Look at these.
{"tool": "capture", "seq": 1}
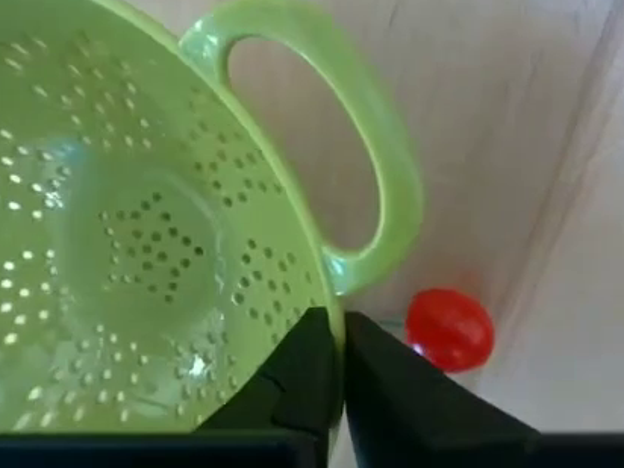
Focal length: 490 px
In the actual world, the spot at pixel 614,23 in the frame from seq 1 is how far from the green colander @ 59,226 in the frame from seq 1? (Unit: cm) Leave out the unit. 16.3
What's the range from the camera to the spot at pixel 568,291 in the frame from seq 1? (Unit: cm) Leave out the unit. 14.2
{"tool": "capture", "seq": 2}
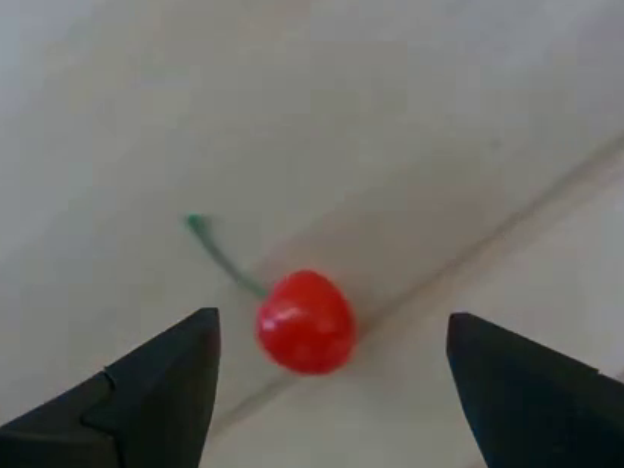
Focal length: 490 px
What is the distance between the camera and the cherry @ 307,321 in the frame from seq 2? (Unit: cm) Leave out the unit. 11.5
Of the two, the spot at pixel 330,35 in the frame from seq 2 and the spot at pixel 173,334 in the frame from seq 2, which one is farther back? spot at pixel 330,35 in the frame from seq 2
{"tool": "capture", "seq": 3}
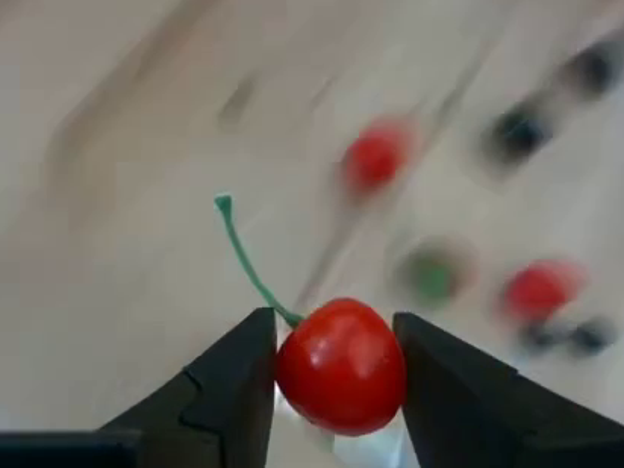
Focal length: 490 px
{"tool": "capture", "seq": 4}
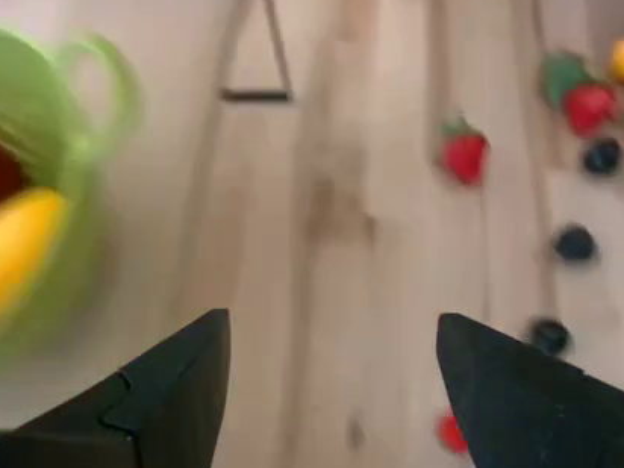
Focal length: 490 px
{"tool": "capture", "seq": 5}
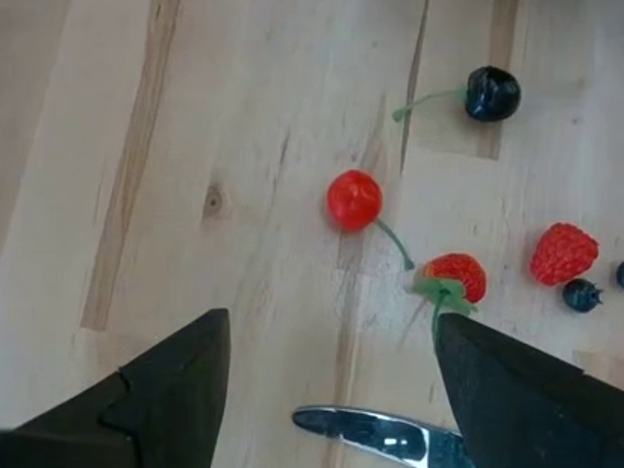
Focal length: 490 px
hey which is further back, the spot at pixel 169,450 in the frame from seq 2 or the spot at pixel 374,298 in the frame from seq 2 spot at pixel 374,298 in the frame from seq 2
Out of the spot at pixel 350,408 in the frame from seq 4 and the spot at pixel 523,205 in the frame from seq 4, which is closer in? spot at pixel 350,408 in the frame from seq 4
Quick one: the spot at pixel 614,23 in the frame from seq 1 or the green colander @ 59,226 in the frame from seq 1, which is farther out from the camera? green colander @ 59,226 in the frame from seq 1
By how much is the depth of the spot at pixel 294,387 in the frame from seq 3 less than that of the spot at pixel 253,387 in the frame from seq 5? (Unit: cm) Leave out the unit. 12.3
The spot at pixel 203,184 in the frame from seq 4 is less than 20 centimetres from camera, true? No.
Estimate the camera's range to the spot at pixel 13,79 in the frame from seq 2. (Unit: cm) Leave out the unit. 12.3
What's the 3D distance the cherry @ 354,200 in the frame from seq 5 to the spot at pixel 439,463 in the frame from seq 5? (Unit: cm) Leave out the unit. 11.8
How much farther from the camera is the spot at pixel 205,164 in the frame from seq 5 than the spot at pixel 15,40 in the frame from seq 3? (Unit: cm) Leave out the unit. 4.0
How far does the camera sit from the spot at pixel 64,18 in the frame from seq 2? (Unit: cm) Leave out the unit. 12.1
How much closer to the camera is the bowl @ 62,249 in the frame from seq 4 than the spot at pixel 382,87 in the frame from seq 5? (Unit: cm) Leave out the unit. 9.9
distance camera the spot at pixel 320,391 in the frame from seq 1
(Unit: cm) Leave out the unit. 6.9
